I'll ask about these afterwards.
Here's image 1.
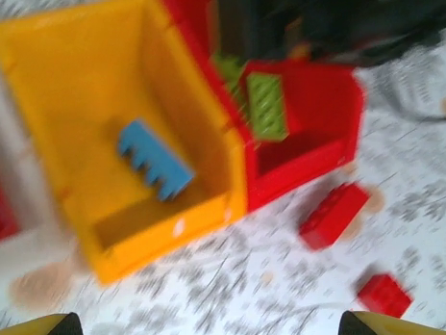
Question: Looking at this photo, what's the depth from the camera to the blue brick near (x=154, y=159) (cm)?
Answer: 28

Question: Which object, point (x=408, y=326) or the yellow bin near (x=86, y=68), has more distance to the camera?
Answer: yellow bin near (x=86, y=68)

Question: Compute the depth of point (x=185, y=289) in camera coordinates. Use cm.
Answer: 28

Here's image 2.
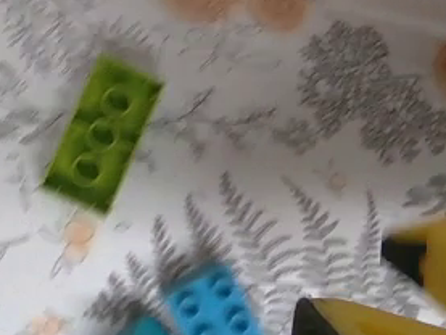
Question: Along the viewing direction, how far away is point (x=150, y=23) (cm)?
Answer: 29

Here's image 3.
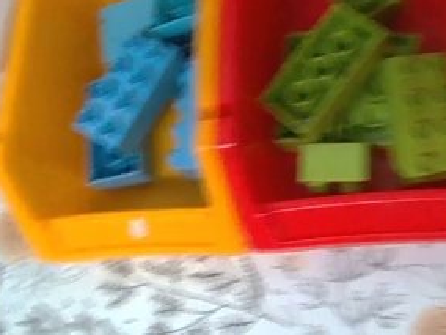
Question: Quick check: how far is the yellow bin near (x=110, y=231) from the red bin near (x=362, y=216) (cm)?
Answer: 13

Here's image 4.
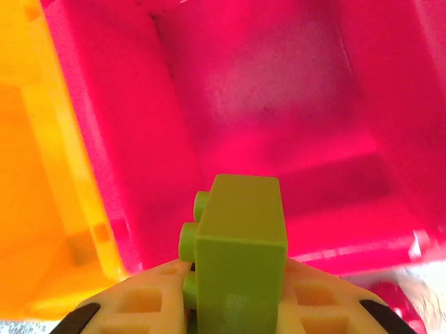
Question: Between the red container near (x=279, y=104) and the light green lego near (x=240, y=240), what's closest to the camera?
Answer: light green lego

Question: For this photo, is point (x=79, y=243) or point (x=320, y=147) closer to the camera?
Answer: point (x=320, y=147)

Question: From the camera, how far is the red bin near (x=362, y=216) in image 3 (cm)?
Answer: 28

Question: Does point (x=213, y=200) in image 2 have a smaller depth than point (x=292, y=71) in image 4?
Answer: No.

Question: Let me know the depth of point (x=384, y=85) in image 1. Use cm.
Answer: 43

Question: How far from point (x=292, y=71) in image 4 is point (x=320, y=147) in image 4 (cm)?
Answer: 5

